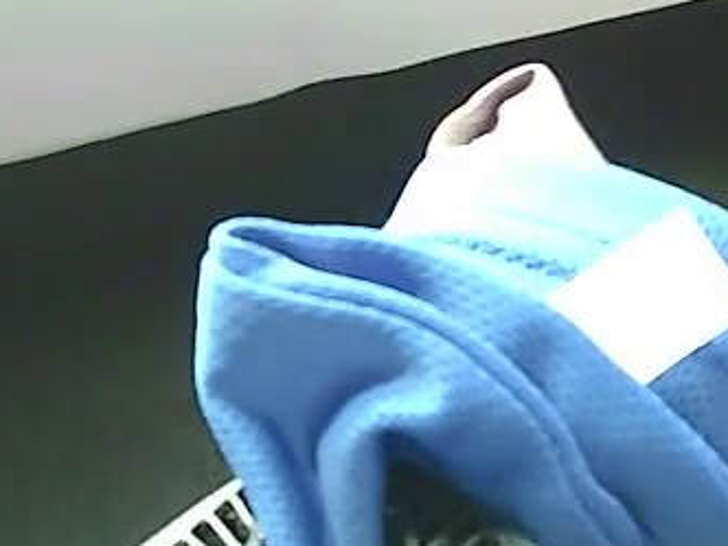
Q: Guess how far the spot at pixel (141, 161) is from the lens. I need it in cm.
A: approximately 62.2 cm
Q: The spot at pixel (446, 516) nearer to the lens than the spot at pixel (685, 150)?
A: yes
Q: The spot at pixel (152, 512) or the spot at pixel (292, 38), which one's closer?
A: the spot at pixel (152, 512)
Q: If I'm looking through this camera, how far away is the spot at pixel (632, 117) (cm)?
A: approximately 50.6 cm
Q: What's the z-distance of the spot at pixel (654, 176) from the camera (cm)?
A: approximately 48.2 cm
